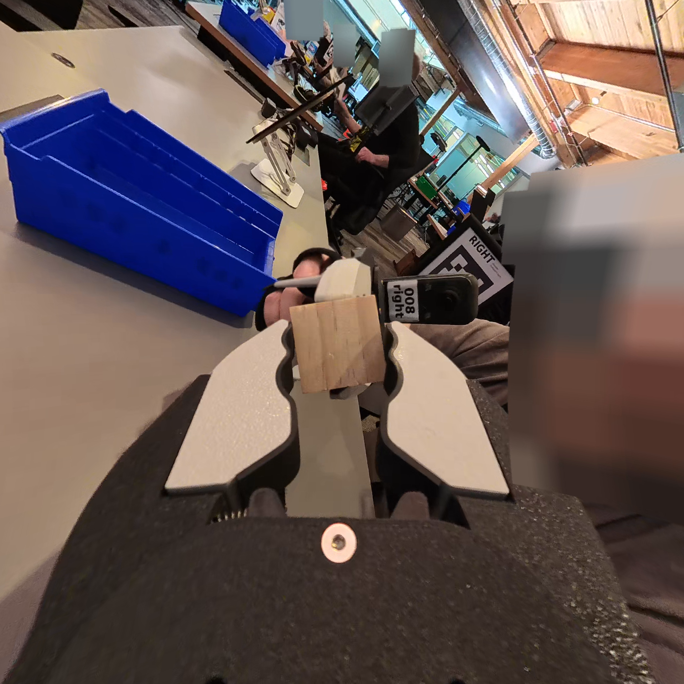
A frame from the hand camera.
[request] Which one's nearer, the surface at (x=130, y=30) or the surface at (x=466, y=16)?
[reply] the surface at (x=130, y=30)
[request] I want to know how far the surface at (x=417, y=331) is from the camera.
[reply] 0.467 metres
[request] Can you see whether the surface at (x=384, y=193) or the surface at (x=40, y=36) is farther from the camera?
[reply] the surface at (x=384, y=193)
